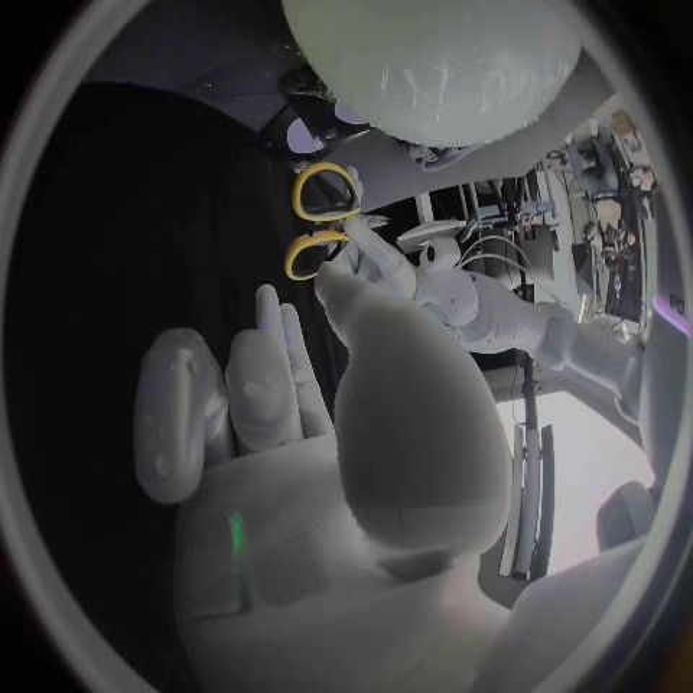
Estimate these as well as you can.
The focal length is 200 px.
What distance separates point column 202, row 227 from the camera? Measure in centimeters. 38.7 cm
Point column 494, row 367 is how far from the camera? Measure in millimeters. 2304 mm
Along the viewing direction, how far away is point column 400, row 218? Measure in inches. 92.3 in
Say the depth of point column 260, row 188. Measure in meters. 0.575 m
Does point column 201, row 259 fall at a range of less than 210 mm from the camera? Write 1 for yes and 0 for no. 0
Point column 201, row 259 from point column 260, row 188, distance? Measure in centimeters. 34.1 cm
